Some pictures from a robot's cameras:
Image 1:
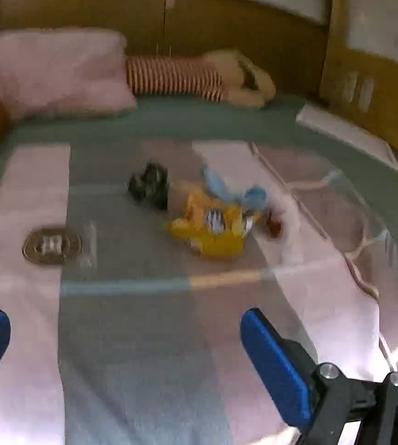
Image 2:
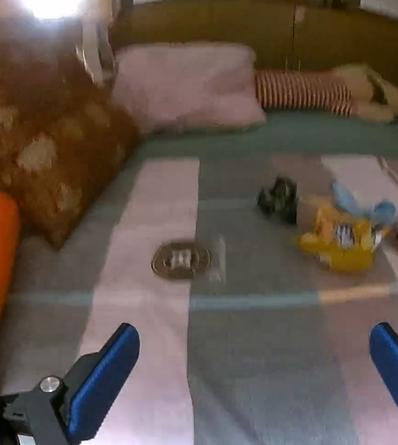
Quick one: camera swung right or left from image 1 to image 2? Left
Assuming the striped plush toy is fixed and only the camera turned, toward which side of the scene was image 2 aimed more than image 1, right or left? Left
